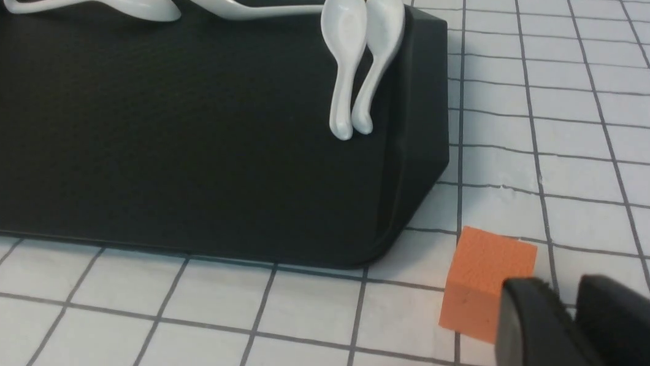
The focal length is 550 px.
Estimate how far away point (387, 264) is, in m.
0.298
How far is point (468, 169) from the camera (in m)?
0.353
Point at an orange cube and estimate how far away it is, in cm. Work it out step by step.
Location: (492, 259)
Endpoints: (470, 336), (502, 236)
Span in the image = √((502 − 470)² + (336 − 236)²) = 105 px
Actual span ≈ 4.9 cm
Distance = focal length × actual span / span in the image = 550 × 4.9 / 105 = 25.7 cm
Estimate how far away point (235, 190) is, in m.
0.339
